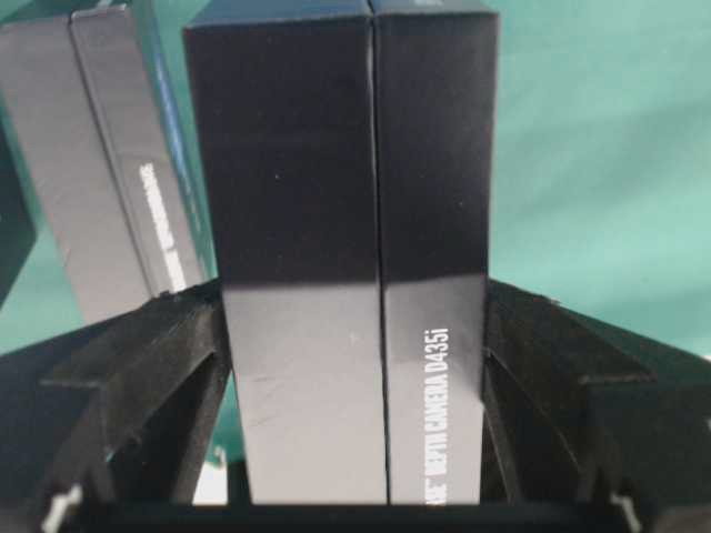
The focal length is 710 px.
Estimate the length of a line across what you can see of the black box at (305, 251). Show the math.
Actual span ≈ 2.9 cm
Edge pixels: (217, 254), (376, 249)
Span in pixels = sqrt((376 - 217)^2 + (254 - 249)^2) = 159 px
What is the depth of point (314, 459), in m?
0.15
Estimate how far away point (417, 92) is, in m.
0.12
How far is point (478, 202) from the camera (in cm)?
12.4
